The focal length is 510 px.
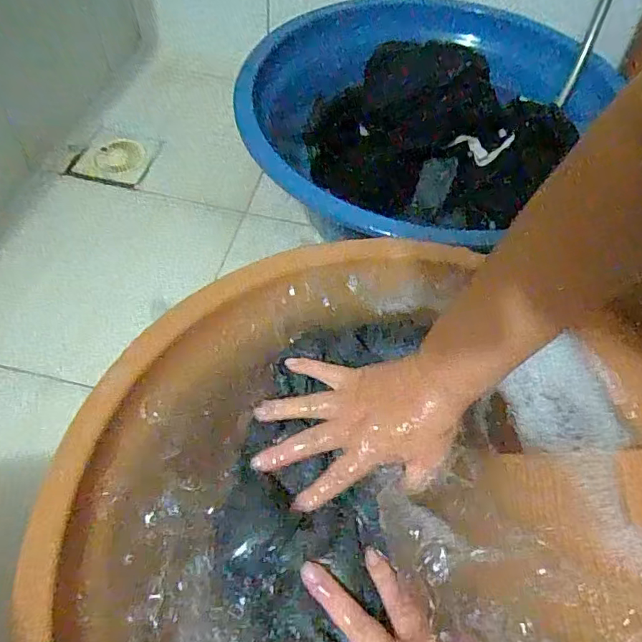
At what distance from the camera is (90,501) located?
35.7 centimetres

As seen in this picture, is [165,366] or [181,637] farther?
[165,366]

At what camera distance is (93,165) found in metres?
0.760

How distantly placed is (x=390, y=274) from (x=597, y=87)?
44.6 centimetres

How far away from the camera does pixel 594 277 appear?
463mm

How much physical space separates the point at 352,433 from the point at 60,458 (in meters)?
0.212

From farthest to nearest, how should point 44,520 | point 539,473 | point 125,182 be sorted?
point 125,182 > point 539,473 > point 44,520

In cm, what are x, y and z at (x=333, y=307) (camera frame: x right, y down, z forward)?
(1.1, -1.2, 46.6)

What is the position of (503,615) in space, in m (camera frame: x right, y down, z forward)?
(0.117, 0.189, 0.330)

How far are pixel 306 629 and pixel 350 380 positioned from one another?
0.562ft

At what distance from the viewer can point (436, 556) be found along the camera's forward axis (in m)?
0.324

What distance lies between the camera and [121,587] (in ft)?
1.077

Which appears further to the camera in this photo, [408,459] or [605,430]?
[605,430]

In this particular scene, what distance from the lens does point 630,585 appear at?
0.344 metres

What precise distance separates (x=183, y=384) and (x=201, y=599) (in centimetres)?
15.7

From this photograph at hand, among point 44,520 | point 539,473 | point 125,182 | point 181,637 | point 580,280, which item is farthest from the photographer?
point 125,182

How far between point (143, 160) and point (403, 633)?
693mm

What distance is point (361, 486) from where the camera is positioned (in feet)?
1.230

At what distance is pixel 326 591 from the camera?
33.5 centimetres

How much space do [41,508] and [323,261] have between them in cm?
29.0

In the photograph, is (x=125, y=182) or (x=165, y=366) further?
(x=125, y=182)

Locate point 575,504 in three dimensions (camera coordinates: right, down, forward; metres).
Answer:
(0.189, 0.136, 0.381)

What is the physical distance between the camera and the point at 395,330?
0.466 m
